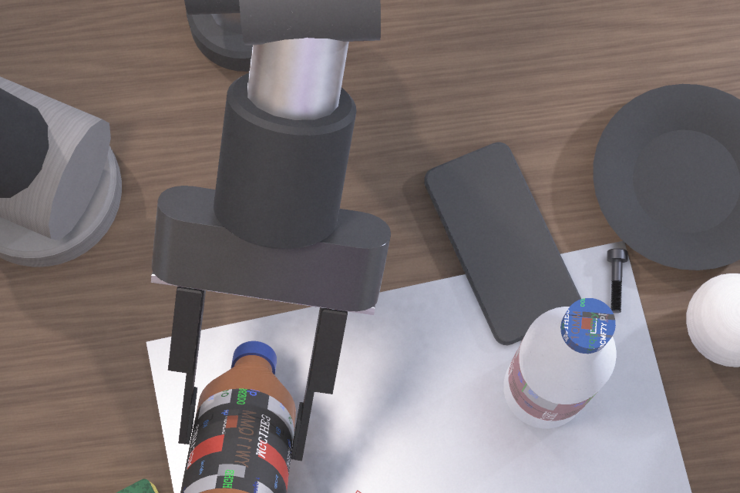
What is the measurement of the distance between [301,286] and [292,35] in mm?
163

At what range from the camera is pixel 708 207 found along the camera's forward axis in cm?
116.0

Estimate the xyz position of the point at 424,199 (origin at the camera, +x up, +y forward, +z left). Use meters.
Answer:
(0.035, 1.166, -0.041)

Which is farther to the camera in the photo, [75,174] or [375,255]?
[75,174]

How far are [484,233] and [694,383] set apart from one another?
0.187 meters

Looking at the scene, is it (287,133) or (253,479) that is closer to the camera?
(287,133)

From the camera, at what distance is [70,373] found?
1132 millimetres

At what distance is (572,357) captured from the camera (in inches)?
36.84

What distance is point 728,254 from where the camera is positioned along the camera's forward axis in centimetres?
113.9

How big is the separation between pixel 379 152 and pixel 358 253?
0.305 m

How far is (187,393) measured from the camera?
3.131ft

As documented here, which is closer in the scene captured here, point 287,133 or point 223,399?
point 287,133

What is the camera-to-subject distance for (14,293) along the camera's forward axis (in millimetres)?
1147

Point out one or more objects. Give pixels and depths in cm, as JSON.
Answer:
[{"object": "bottle", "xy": [561, 363], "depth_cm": 95.8}, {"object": "phone", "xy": [500, 239], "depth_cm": 114.9}]

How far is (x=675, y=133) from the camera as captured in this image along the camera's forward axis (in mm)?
1174

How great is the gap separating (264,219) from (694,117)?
0.448m

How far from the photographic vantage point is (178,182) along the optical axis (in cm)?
116.9

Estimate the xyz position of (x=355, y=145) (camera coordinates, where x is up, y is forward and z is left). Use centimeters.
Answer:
(7.6, 117.7, 1.1)
